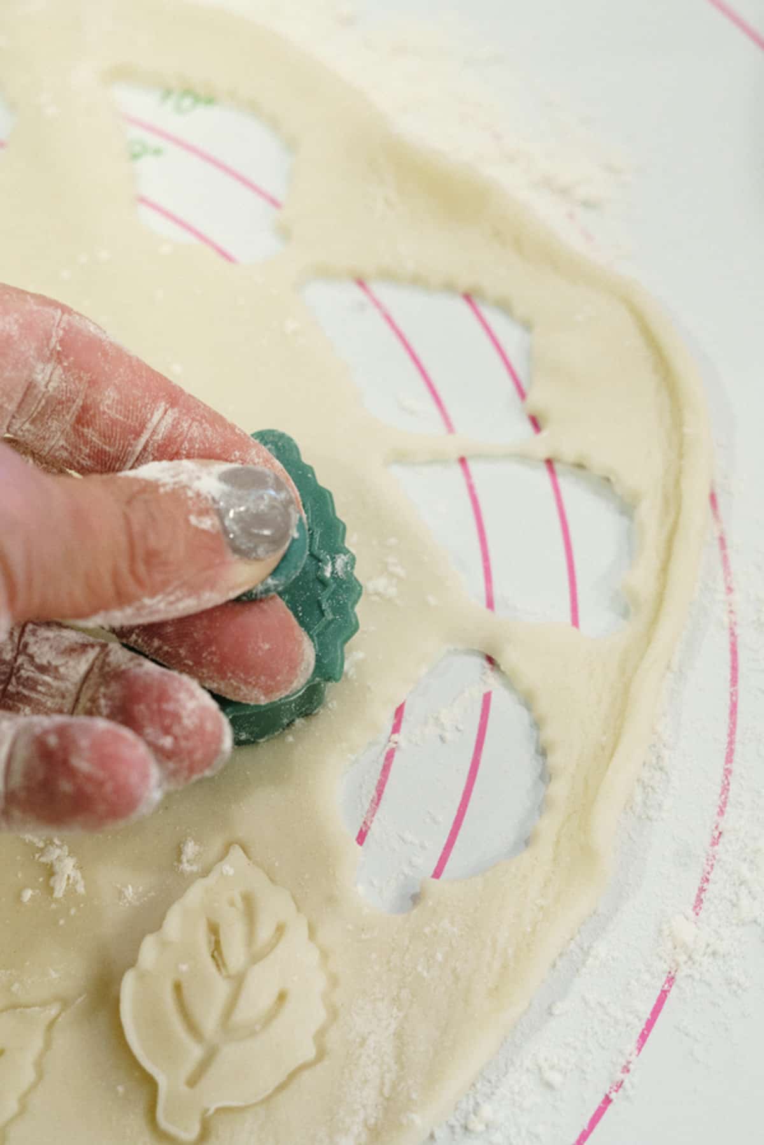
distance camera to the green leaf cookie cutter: 8 inches
